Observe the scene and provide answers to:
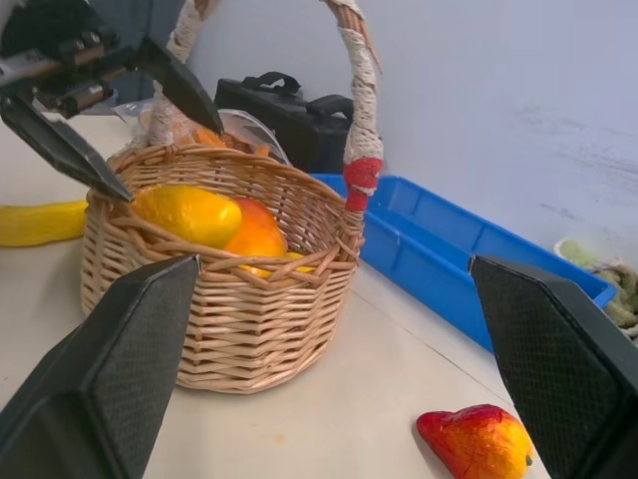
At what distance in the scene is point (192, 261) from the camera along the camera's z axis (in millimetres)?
97

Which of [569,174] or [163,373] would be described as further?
[569,174]

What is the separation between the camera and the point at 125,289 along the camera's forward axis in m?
0.071

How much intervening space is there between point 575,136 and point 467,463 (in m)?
0.569

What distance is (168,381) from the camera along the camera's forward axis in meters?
0.081

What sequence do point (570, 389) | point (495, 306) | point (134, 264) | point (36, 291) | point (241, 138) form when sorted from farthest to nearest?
point (241, 138) > point (36, 291) > point (134, 264) > point (495, 306) > point (570, 389)

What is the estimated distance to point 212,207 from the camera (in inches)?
9.17

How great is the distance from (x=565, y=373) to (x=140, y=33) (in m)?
0.265

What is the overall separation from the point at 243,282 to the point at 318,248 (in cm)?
14.1

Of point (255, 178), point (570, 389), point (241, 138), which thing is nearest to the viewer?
point (570, 389)

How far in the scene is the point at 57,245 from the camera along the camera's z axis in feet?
1.138

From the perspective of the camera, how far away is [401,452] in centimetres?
25.6

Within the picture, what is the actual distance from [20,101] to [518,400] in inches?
9.18

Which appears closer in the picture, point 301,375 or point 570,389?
point 570,389

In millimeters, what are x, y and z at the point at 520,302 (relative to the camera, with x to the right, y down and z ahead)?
(41, 13, 78)

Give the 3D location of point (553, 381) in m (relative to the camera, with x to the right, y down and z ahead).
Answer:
(0.041, 0.025, 0.067)

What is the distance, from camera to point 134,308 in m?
0.067

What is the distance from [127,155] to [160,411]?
251 mm

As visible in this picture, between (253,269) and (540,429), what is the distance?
17.2cm

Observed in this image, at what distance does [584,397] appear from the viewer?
61mm

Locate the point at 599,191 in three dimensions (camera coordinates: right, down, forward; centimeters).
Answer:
(43.7, -7.1, 60.3)

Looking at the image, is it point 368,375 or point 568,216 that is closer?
point 368,375

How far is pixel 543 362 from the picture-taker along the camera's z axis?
0.230 ft
